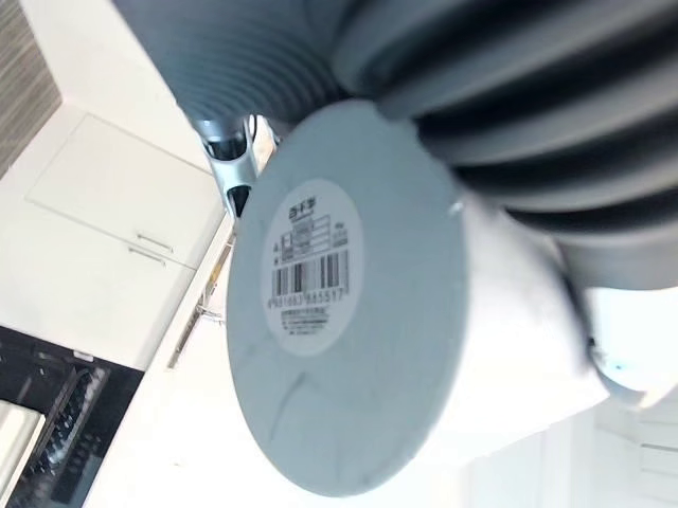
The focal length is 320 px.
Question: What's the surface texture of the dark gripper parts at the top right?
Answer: They have thick, rounded ridges running across them.

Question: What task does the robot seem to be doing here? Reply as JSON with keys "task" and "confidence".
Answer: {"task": "gripping and holding up a round-based container", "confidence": "medium"}

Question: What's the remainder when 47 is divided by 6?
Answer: The remainder is 5, since 6 times 7 is 42.

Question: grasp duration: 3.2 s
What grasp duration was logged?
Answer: 3.2 s

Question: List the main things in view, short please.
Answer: Ridged gripper, round-based object with a sticker, white cabinets, metal handles, black appliance

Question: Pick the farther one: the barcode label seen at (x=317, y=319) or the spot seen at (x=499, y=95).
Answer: The barcode label.

